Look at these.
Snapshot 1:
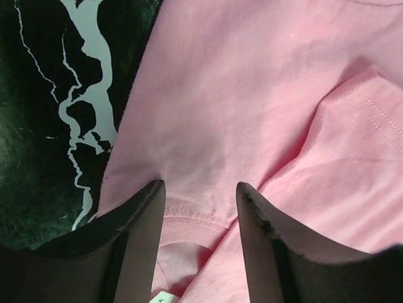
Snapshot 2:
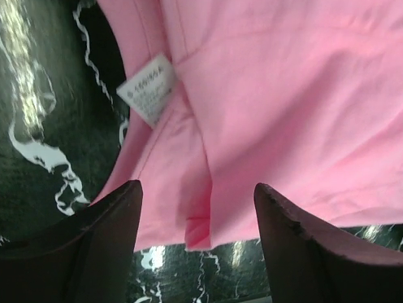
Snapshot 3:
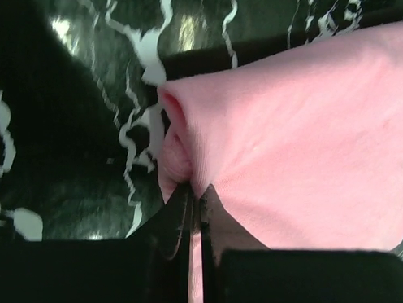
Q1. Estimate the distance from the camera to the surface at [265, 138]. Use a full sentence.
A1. The camera depth at the surface at [265, 138] is 14.1 cm.

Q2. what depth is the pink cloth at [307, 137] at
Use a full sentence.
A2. The estimated depth of the pink cloth at [307, 137] from the camera is 16.1 cm.

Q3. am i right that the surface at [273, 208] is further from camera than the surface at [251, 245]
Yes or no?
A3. yes

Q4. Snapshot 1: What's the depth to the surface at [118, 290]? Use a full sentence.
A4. The photo places the surface at [118, 290] at a depth of 8.2 cm.

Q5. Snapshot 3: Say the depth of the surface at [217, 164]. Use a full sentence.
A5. The range from the camera to the surface at [217, 164] is 12.5 cm.

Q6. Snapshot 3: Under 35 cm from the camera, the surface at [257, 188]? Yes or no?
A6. yes

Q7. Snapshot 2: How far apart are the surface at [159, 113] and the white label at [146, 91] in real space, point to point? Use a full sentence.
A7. A string stretched from the surface at [159, 113] to the white label at [146, 91] would measure 1.4 cm.

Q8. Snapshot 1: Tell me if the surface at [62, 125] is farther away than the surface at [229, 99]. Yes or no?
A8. no

